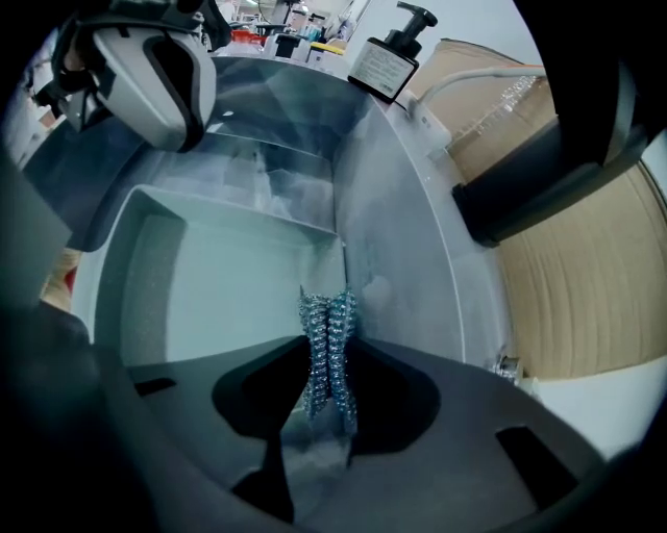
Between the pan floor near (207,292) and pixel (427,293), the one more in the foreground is pixel (427,293).
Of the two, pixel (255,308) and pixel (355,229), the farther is pixel (355,229).
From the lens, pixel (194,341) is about 0.10m away.
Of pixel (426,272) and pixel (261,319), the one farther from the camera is pixel (261,319).
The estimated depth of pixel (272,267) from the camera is 0.15m.
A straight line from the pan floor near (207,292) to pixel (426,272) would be 0.17m long.
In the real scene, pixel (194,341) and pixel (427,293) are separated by 0.18m, point to point.
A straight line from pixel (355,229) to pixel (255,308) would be 0.12m long.
